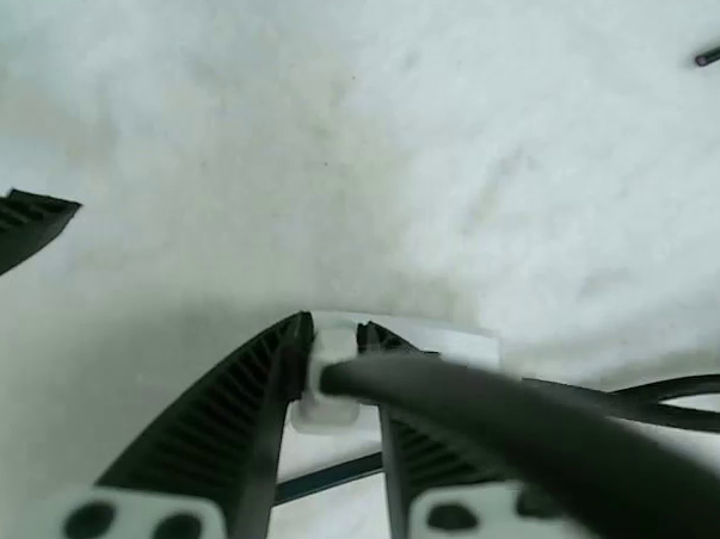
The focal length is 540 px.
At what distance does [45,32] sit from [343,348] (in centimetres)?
13.2

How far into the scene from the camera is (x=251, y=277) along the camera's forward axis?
0.528ft

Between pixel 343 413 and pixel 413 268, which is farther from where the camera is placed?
pixel 413 268

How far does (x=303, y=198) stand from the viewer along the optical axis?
162 mm

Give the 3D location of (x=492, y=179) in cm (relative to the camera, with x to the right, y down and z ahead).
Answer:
(4.0, -2.8, 16.4)

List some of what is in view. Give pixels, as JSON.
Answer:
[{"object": "small white plug", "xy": [325, 391]}]

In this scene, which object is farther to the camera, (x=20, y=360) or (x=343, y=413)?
(x=20, y=360)

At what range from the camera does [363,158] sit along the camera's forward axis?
0.16 m

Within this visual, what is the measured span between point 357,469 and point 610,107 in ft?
0.44

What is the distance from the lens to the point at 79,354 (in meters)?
0.16

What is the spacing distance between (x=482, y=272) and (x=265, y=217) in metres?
0.07

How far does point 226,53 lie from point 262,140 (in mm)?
28

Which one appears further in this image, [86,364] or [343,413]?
[86,364]

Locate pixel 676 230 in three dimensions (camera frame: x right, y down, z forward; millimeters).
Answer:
(97, -12, 166)

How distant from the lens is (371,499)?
0.516ft

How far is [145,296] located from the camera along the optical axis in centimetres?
16.0

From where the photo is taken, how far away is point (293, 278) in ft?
0.53

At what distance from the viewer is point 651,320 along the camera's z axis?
0.17m
